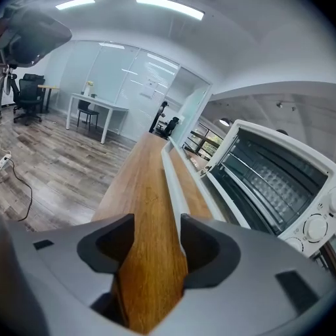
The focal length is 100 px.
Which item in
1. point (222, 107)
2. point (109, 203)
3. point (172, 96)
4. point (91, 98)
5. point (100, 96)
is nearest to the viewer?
point (109, 203)

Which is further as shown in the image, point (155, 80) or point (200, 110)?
point (200, 110)

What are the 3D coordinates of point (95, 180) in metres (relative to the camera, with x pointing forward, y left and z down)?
(0.980, 0.844, 0.146)

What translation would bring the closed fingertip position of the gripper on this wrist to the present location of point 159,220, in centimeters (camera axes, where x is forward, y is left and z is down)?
(4.6, -0.6, 3.4)

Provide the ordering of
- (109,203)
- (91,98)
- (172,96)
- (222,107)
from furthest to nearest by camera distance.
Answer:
(222,107) > (172,96) > (91,98) > (109,203)

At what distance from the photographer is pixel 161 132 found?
3784 mm

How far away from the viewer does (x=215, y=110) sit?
459.5 centimetres

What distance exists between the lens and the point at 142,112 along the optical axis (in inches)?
91.51

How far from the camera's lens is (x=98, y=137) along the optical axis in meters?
1.818

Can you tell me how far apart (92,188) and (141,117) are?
2.167 metres

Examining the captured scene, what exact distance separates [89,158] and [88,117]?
190.8cm

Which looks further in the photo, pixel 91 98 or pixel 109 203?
pixel 91 98

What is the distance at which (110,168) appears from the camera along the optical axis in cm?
128.5

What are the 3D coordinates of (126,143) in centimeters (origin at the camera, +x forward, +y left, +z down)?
(228.3, 100.8, -61.4)

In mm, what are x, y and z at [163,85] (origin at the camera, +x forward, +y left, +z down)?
(2050, 60, -2051)

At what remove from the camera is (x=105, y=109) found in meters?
2.106

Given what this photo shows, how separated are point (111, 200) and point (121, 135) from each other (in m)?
2.866

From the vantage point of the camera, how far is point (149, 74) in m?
1.872

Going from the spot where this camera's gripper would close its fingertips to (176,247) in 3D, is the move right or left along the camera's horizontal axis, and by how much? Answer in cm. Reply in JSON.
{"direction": "right", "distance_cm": 3.3}

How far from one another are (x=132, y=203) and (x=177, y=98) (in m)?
4.861

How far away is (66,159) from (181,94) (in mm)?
4578

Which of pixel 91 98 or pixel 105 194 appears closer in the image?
pixel 105 194

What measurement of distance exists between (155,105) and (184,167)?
2.483 m

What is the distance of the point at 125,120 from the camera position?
2.365 meters

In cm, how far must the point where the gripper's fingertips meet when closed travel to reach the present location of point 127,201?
6.6

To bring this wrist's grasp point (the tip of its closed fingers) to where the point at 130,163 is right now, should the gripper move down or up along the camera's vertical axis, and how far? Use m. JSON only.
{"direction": "up", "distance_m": 0.063}

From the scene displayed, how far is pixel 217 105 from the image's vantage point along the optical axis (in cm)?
443.9
